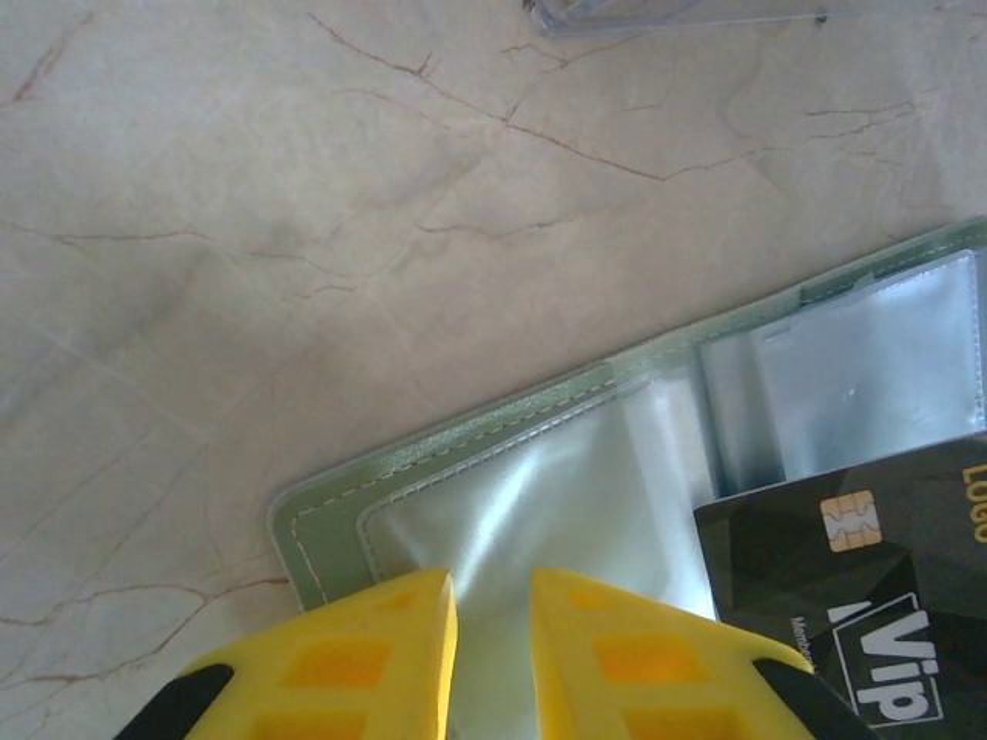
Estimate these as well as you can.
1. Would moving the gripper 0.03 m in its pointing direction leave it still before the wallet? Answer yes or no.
No
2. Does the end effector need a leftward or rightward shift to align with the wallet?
Right, judging by the image.
